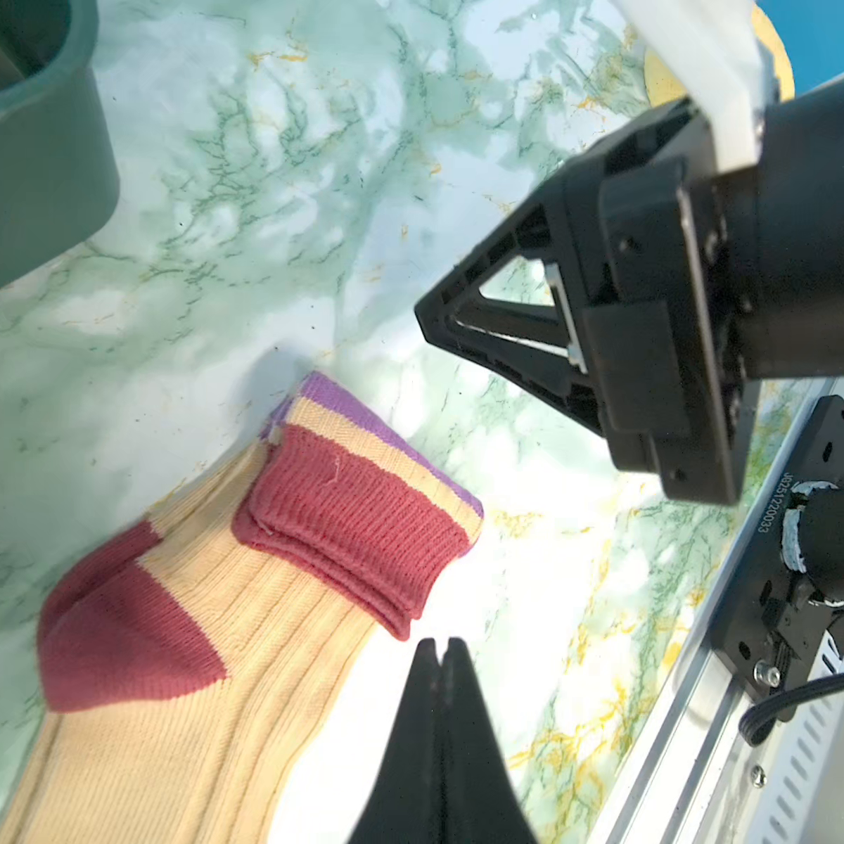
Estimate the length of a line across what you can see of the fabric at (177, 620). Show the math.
Physical size ≈ 9.9 cm
Opposite edges: (86, 556), (322, 723)
Apparent size = √((322 - 86)² + (723 - 556)²) = 289 px
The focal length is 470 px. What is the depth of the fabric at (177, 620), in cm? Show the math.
Depth = focal length × physical size / apparent size = 470 × 9.9 / 289 = 16.1 cm
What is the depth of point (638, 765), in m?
0.24
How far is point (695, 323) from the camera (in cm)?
7.8
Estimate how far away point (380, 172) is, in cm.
23.0
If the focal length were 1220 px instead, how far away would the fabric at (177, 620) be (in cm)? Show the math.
Depth = focal length × physical size / apparent size = 1220 × 9.9 / 289 = 41.8 cm
